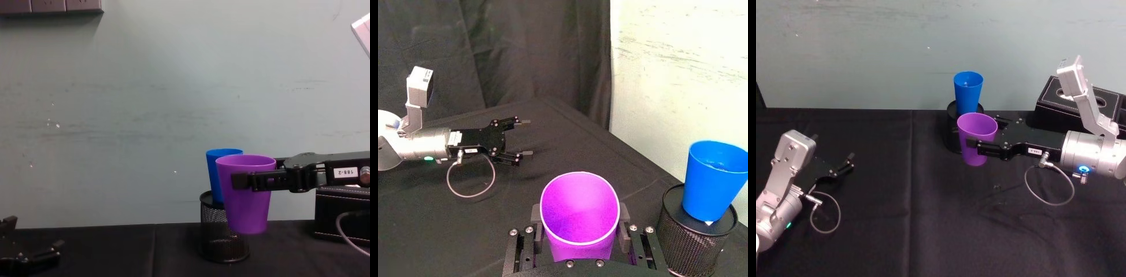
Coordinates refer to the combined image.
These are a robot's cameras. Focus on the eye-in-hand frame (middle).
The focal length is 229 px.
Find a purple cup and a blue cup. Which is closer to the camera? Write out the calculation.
Purple cup: pixel (579, 217), depth: about 17.8 cm
Blue cup: pixel (714, 179), depth: about 23.0 cm
Compare the depths: 17.8 < 23.0
Closer: purple cup
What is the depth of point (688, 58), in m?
0.654
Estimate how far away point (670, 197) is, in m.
0.301
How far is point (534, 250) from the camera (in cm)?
13.3
